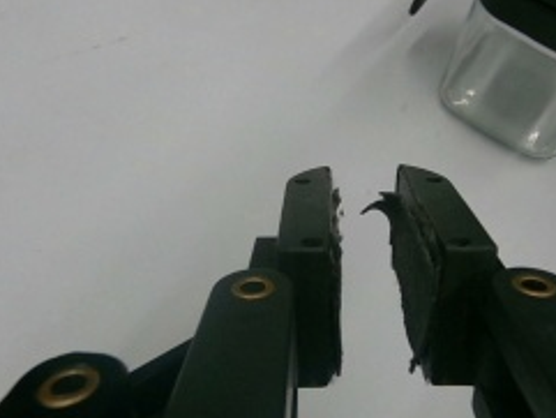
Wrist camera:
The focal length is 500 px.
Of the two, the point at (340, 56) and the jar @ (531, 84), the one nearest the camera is the jar @ (531, 84).
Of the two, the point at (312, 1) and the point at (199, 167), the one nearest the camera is the point at (199, 167).
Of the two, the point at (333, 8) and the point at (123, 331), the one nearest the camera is the point at (123, 331).
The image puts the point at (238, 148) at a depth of 25 cm.
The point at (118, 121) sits 25 cm from the camera.
